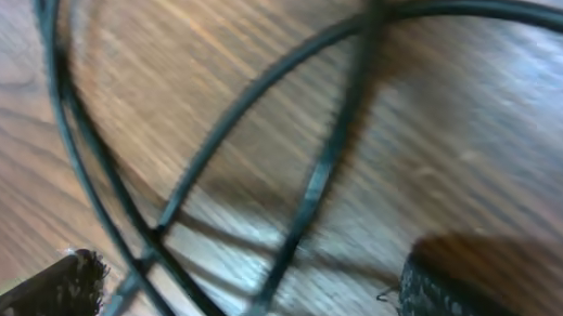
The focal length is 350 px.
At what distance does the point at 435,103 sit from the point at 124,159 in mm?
108

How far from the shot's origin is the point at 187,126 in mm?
117

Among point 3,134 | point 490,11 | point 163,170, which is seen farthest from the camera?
point 3,134

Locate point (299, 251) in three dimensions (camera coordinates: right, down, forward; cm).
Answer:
(0.6, 2.9, 11.3)

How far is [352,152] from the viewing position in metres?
0.10

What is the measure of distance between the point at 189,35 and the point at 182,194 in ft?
0.18

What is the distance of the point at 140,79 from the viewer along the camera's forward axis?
12.0cm

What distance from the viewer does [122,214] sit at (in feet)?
0.45

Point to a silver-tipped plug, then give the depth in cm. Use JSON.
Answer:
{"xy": [115, 298], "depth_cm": 14.9}

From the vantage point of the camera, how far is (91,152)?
0.14 m

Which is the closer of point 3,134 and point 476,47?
point 476,47

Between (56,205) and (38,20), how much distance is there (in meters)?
0.08

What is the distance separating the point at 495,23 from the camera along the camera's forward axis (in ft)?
0.27

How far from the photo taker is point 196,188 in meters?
0.12

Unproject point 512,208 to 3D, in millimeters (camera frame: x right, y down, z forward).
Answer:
(56, 12, 90)

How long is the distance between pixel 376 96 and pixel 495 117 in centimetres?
2.8

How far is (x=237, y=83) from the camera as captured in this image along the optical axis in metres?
0.11

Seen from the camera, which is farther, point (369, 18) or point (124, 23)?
point (124, 23)
